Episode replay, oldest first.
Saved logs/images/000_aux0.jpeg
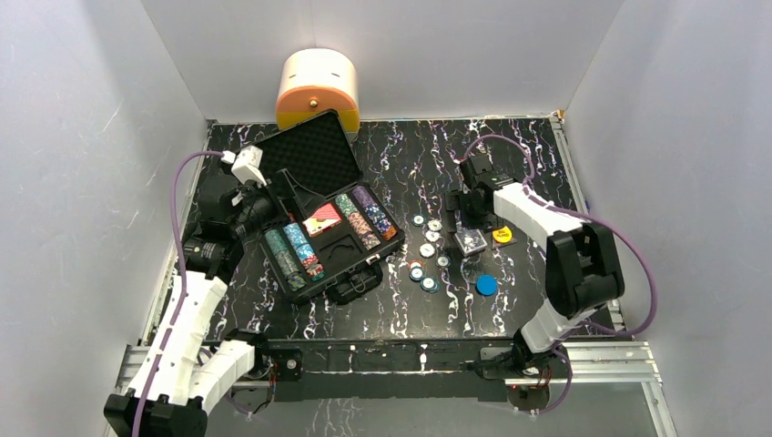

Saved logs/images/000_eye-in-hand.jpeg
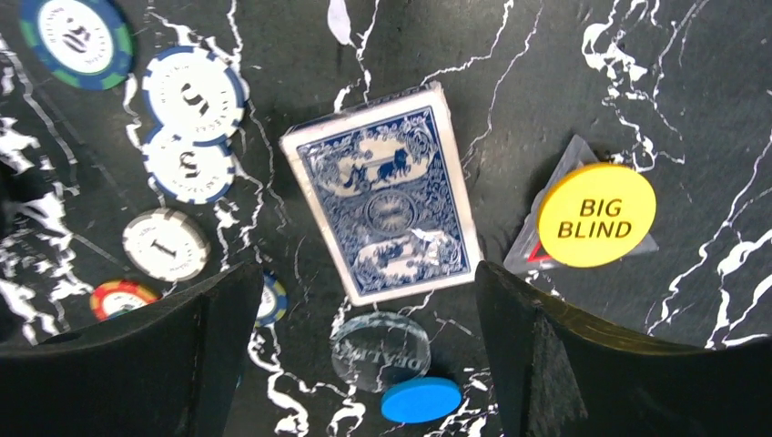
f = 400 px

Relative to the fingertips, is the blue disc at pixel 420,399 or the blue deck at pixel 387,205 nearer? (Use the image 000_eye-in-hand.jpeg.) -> The blue deck
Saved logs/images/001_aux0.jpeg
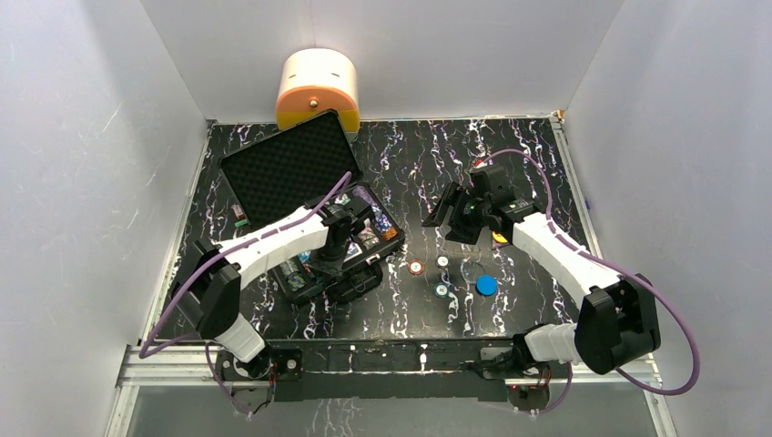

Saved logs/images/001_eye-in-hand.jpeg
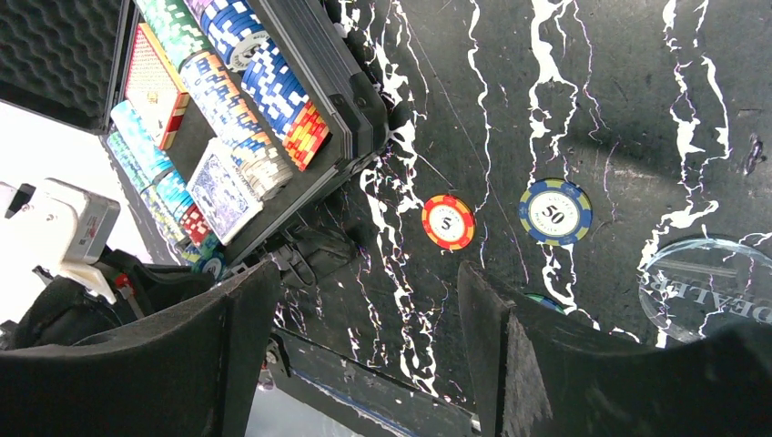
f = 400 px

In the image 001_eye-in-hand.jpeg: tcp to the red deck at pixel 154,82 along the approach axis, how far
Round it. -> 22 centimeters
